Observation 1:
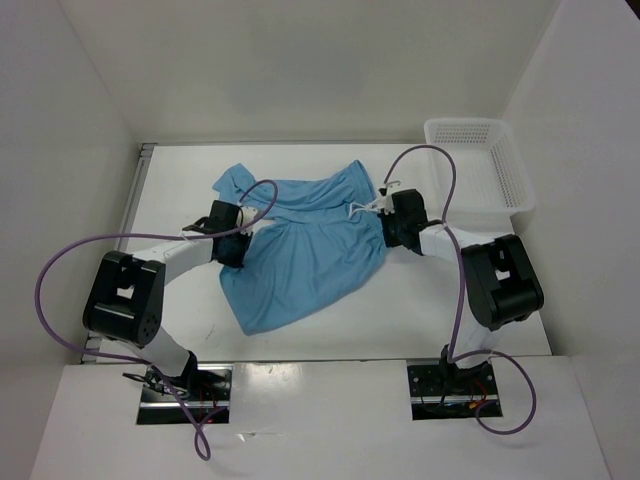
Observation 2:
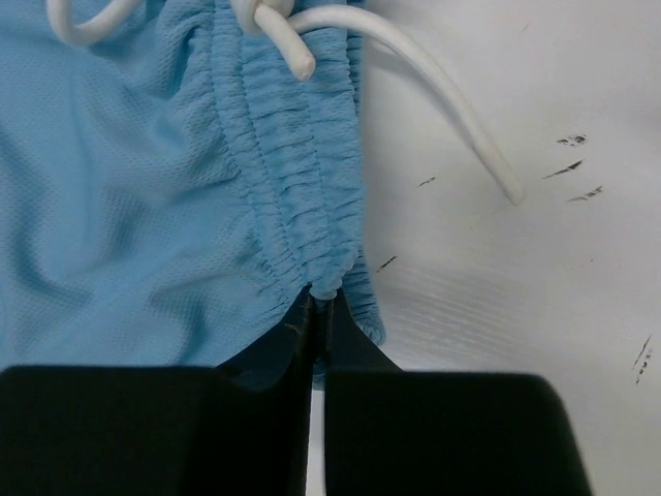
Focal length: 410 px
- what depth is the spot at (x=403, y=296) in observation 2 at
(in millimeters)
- 170 mm
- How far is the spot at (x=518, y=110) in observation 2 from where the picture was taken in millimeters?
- 159 mm
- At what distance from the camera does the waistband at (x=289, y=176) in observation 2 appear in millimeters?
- 143 mm
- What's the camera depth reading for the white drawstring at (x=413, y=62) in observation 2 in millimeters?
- 143 mm
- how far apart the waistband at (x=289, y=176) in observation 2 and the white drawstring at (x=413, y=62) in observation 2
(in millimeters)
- 60 mm
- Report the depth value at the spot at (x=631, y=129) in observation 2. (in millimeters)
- 159 mm
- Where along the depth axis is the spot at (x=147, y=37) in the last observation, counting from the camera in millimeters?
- 142 mm
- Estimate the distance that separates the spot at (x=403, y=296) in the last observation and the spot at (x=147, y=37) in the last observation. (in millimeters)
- 137 mm
